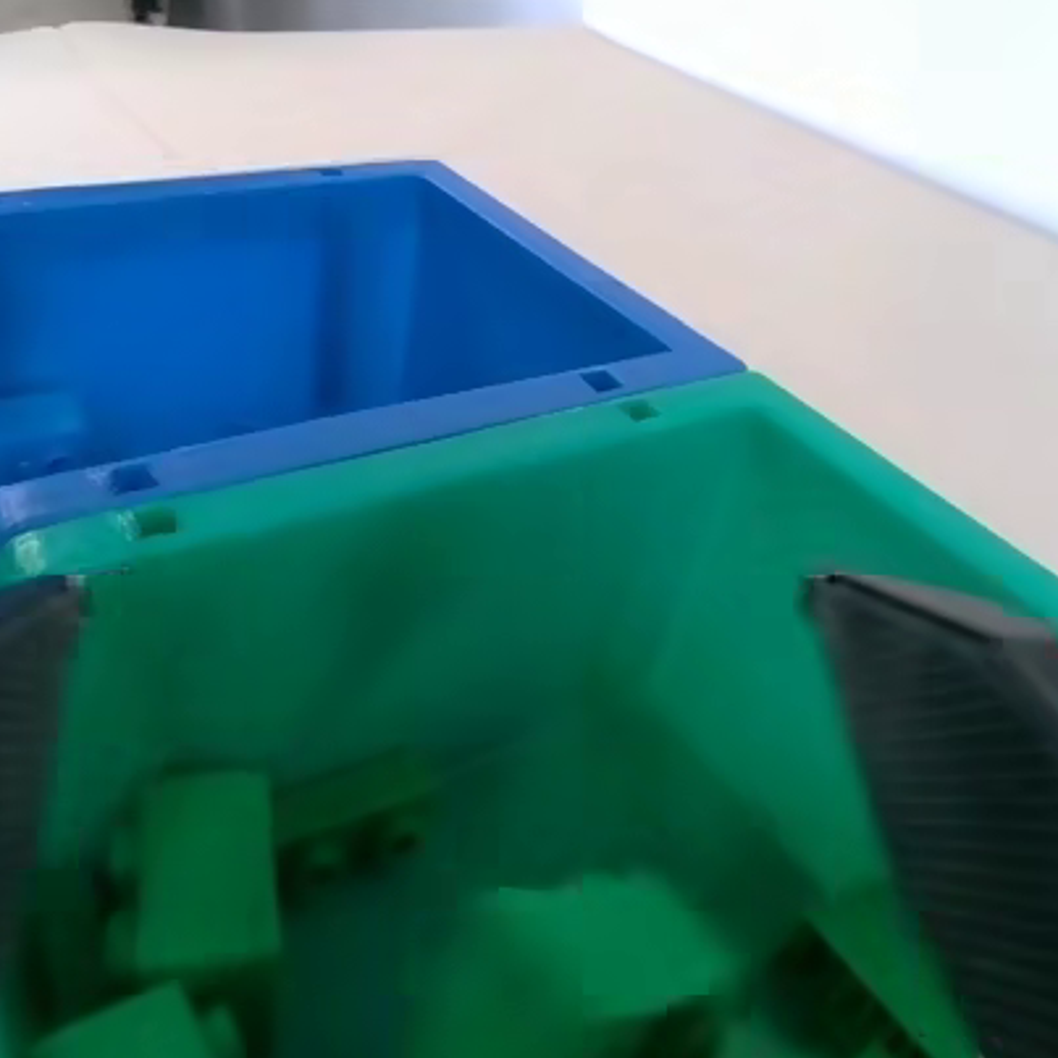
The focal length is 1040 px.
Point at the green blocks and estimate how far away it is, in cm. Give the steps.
Pixel: (195, 875)
Edge pixels: (116, 910), (279, 910)
Size in the image = 279 - 116 = 163 px
Actual size ~ 2.4 cm
Distance from the camera = focal length * actual size / size in the image = 1040 * 2.4 / 163 = 15.3 cm
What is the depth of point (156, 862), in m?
0.152
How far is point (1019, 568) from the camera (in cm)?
16.5
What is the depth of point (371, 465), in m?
0.162
